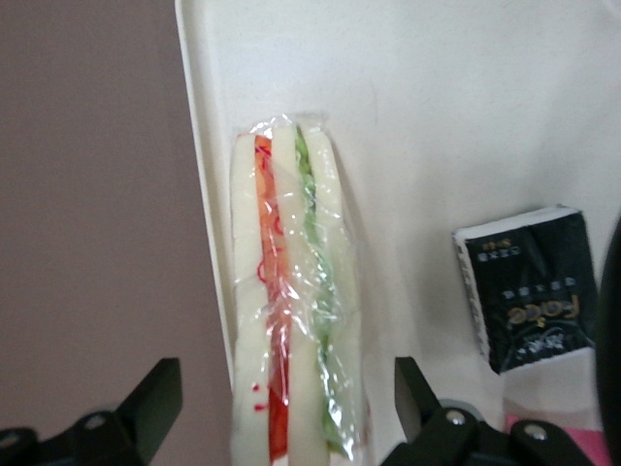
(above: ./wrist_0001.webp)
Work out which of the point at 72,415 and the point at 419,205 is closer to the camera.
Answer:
The point at 419,205.
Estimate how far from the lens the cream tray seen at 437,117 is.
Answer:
18.5 centimetres.
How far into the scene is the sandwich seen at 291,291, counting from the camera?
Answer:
14.0 centimetres.
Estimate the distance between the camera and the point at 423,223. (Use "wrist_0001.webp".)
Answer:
19.7 centimetres.
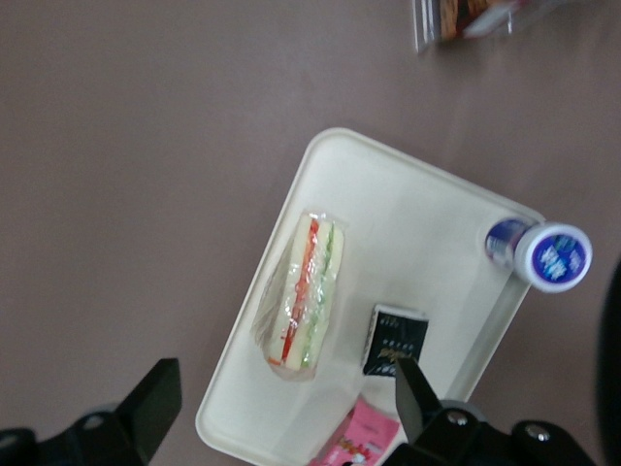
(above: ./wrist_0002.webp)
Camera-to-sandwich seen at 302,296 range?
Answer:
33.0 centimetres.
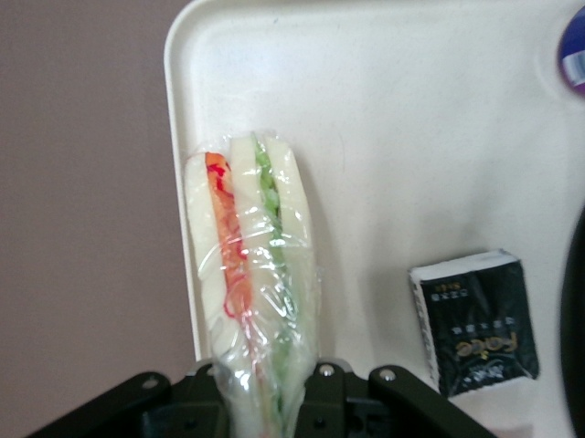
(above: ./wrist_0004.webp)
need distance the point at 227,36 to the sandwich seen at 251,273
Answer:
13.2 centimetres.
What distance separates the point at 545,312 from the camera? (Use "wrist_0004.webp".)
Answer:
20.7 centimetres.
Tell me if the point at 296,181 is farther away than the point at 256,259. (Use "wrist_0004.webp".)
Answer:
Yes.
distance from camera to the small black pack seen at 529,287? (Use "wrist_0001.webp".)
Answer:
16.8 centimetres.
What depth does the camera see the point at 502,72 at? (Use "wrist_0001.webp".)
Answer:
17.7 centimetres.
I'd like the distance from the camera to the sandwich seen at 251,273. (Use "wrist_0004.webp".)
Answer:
13.1 centimetres.
